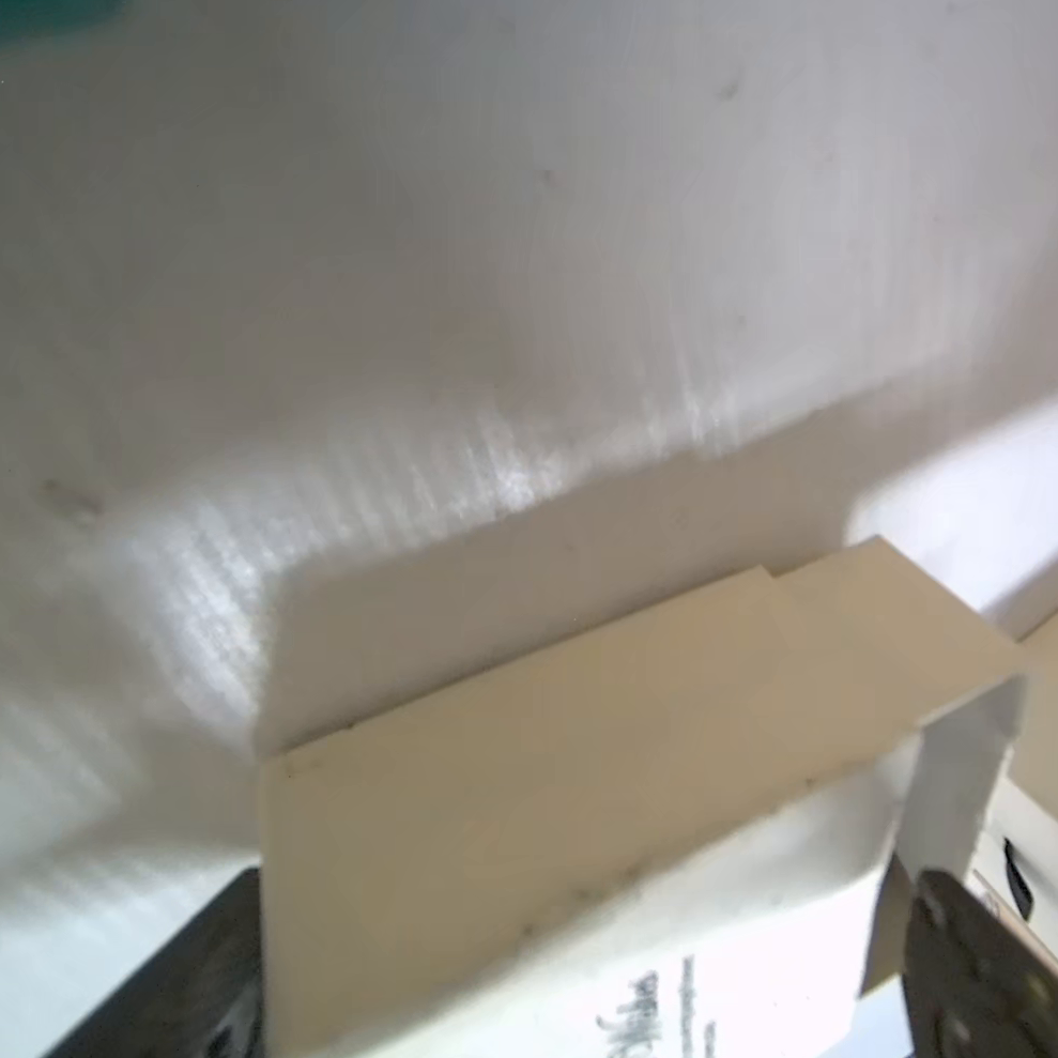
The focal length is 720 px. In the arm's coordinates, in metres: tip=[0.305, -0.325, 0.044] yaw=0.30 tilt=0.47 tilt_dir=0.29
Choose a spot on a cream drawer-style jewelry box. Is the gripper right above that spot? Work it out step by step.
Cream drawer-style jewelry box: at (554, 807)
Going straight down, the gripper lands at: (594, 902)
Gap right in the picture ~ -0.004 m
Gap up in the picture ~ 0.017 m
Picture right, in the arm's axes = (cos(yaw), sin(yaw)) = (cos(0.30), sin(0.30)) = (0.955, 0.296)
Picture up, in the arm's axes = (-sin(yaw), cos(yaw)) = (-0.296, 0.955)
Move = gap right * picture right + gap up * picture up = -0.004 * (0.955, 0.296) + 0.017 * (-0.296, 0.955) = (-0.009, 0.015) m
Target = tip + move = (0.305, -0.325) + (-0.009, 0.015) = (0.296, -0.310) m
Distance to move = sqrt((-0.009)**2 + 0.015**2) = 0.017 m
Lined up (within 0.02 m)? 0.017 < 0.02, so yes
